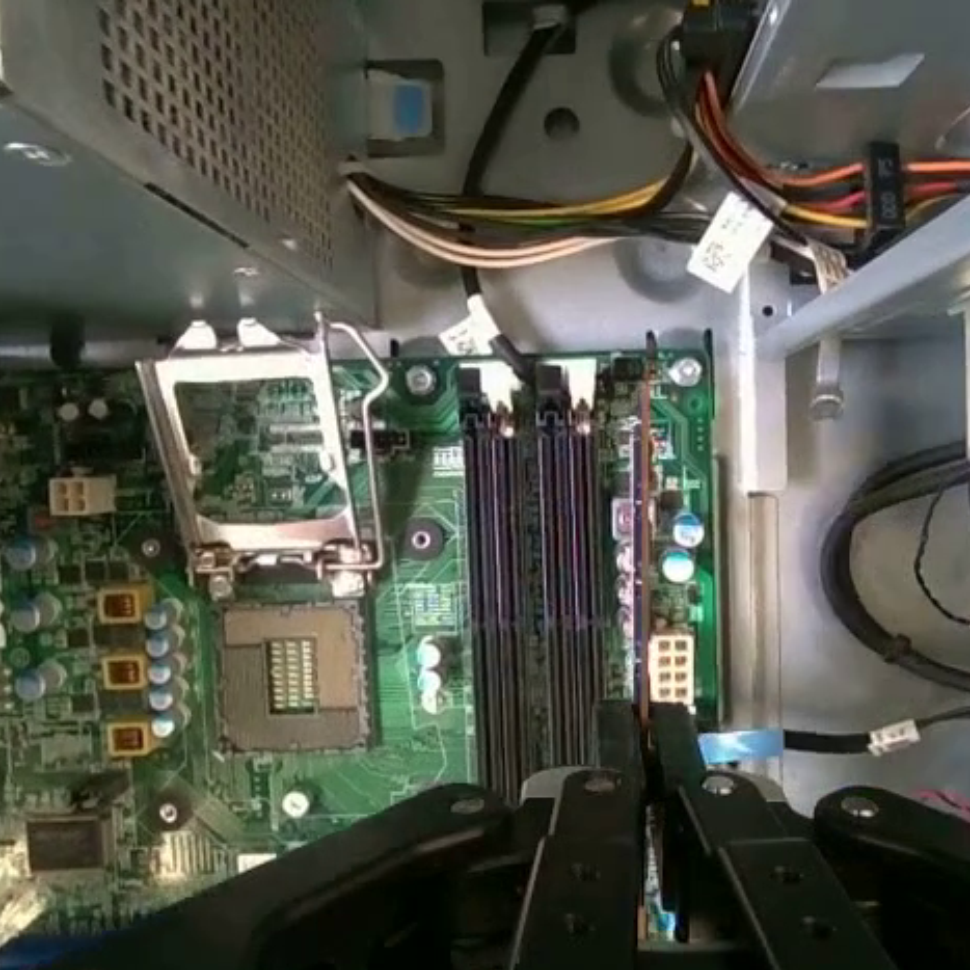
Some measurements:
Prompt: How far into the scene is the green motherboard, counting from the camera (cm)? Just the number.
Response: 22.0

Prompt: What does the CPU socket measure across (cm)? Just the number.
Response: 4.0

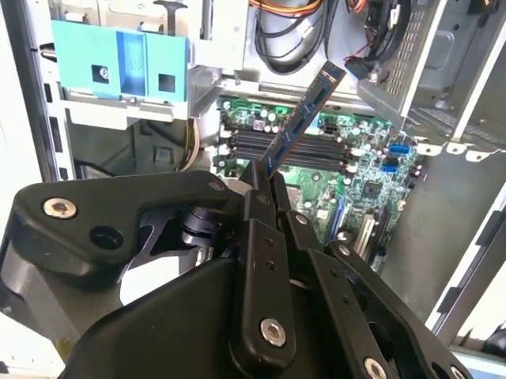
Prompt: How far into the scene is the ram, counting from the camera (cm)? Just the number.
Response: 14.2

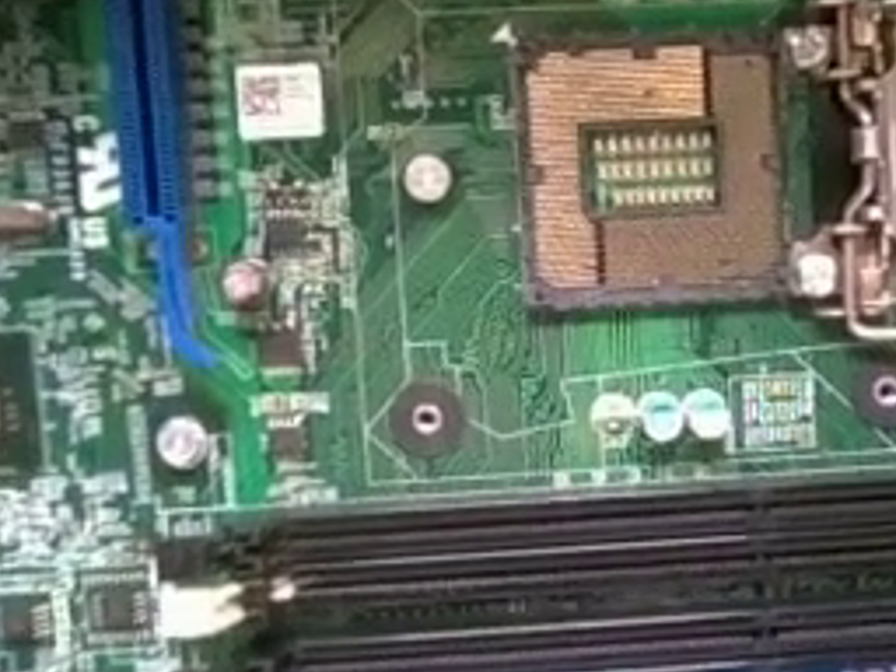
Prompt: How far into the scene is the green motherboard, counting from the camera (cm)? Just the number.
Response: 22.1

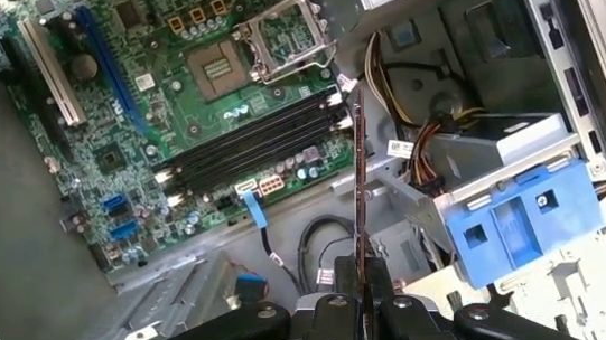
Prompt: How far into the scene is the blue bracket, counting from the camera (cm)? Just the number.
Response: 24.2

